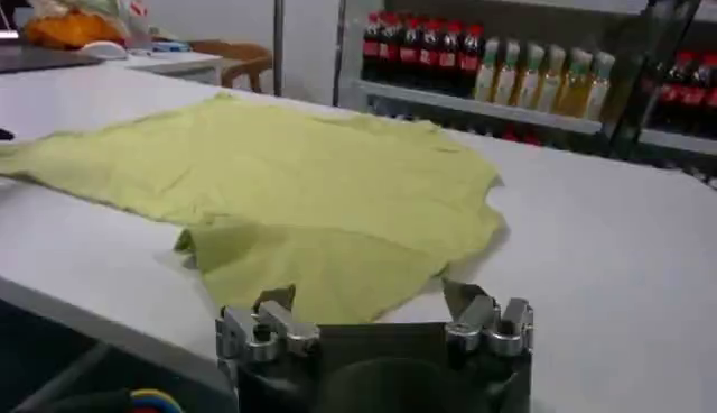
Tell me how far into the scene the surface at [55, 312] sits, measured from the camera. Tell me briefly. The camera is 23.6 cm from the surface at [55, 312].
Tell me how far into the scene the surface at [382, 235] sits, measured from the camera. Tell me briefly. The camera is 33.1 cm from the surface at [382, 235].
Tell me how far into the scene the surface at [271, 100] sits, measured from the camera. Tell me briefly. The camera is 74.1 cm from the surface at [271, 100].
Tell me how far into the scene the surface at [461, 263] sits, measured from the camera. Tell me briefly. The camera is 31.1 cm from the surface at [461, 263].
Tell me how far into the scene the surface at [574, 192] sits, measured from the camera. Tell me briefly. The camera is 47.7 cm from the surface at [574, 192].
Tell me how far into the scene the surface at [327, 290] sits, measured from the camera. Tell me briefly. The camera is 25.8 cm from the surface at [327, 290].
Along the viewing direction, how far away is the surface at [217, 295]? Tell me briefly. Roughly 24.4 cm from the viewpoint.
